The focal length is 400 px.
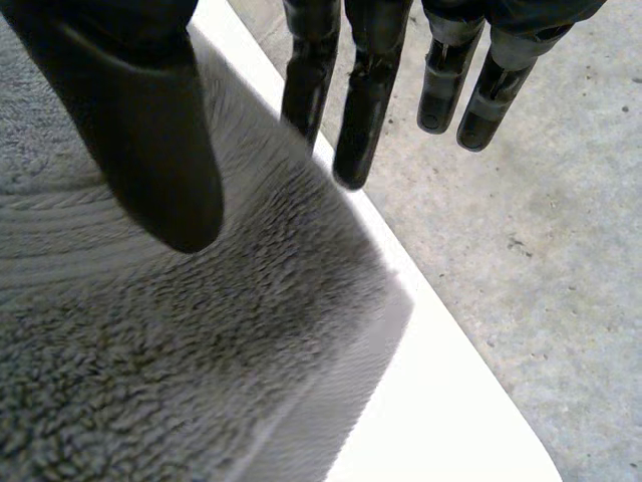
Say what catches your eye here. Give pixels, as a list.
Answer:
- towel (150,350)

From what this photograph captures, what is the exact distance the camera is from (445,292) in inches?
18.66

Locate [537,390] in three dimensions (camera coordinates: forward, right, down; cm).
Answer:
(44.1, 24.8, 17.2)

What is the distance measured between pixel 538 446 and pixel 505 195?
0.278 meters

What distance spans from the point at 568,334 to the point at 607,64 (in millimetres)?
279

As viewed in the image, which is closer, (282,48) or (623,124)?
(623,124)

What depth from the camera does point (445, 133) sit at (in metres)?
0.456

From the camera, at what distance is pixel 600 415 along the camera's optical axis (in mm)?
418

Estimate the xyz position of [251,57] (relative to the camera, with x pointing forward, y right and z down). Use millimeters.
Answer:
(482, -81, -220)

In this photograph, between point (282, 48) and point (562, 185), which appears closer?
point (562, 185)

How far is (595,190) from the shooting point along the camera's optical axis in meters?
0.402

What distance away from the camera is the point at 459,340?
0.437m

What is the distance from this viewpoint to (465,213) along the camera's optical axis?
0.456 meters

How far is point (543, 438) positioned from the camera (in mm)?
443

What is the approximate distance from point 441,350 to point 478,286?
0.376ft

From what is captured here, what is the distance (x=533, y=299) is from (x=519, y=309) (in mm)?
19

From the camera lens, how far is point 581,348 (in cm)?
42.0
